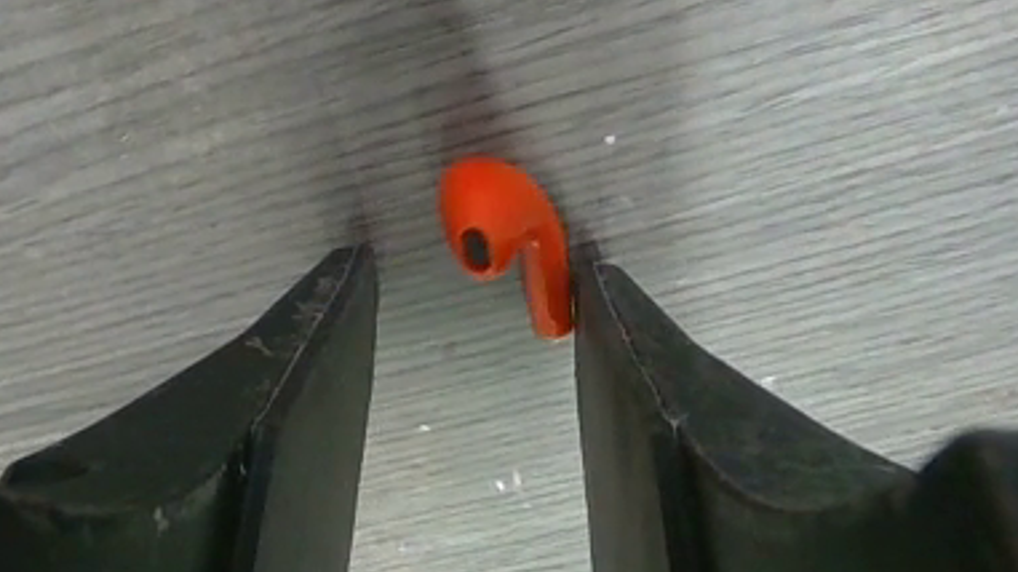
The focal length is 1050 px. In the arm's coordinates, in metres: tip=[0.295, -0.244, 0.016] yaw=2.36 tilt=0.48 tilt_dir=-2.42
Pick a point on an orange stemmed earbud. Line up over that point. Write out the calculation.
Orange stemmed earbud: pixel (498, 217)
Going straight down, the gripper lands at: (468, 275)
Error right in the image ≈ 0.004 m
Error up in the image ≈ 0.011 m
Image right, in the arm's axes = (cos(yaw), sin(yaw)) = (cos(2.36), sin(2.36)) = (-0.710, 0.704)
Image up, in the arm's axes = (-sin(yaw), cos(yaw)) = (-0.704, -0.710)
Move = error right × image right + error up × image up = 0.004 × (-0.710, 0.704) + 0.011 × (-0.704, -0.710) = (-0.011, -0.005) m
Target = tip + move = (0.295, -0.244) + (-0.011, -0.005) = (0.284, -0.249) m
Distance to move = √((-0.011)² + (-0.005)²) = 0.012 m
Lined up before moving (within 0.02 m)? 0.012 < 0.02, so yes
